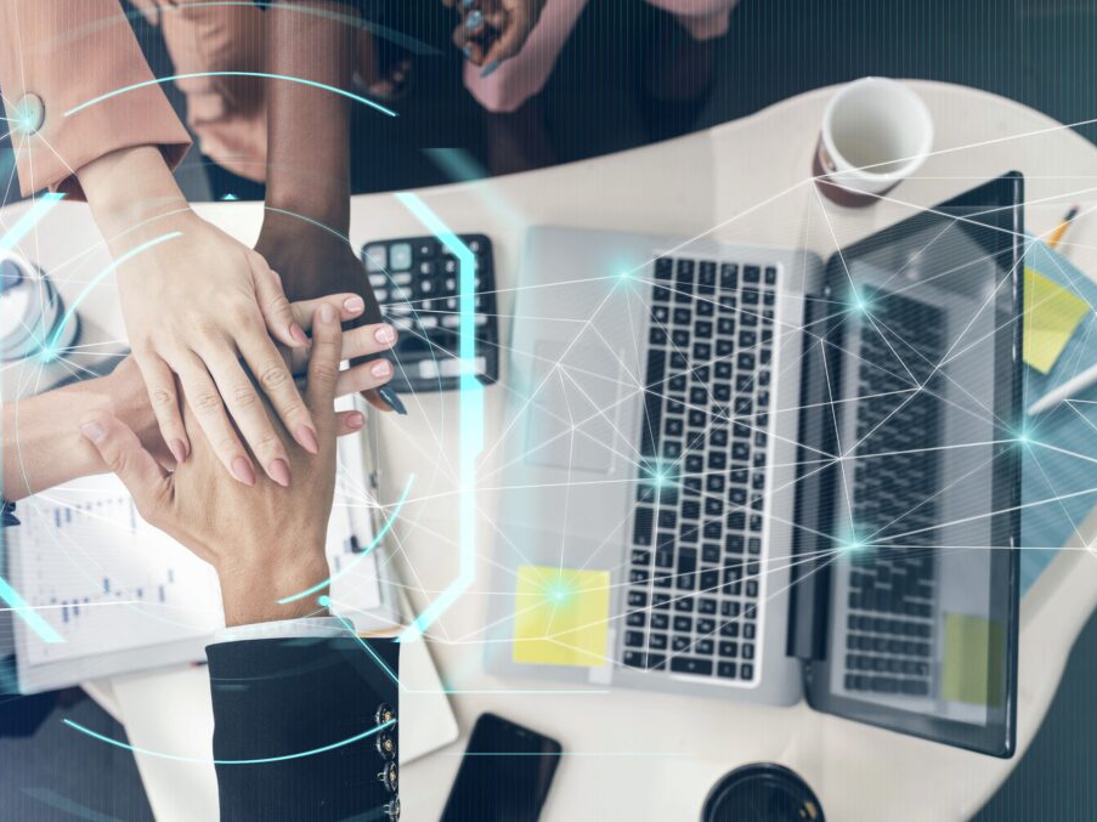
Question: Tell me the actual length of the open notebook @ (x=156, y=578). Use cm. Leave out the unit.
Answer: 25.6

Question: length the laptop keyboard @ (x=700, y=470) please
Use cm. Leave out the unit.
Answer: 33.2

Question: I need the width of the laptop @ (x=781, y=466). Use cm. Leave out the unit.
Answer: 43.1

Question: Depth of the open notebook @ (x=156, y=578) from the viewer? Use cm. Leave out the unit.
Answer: 62.7

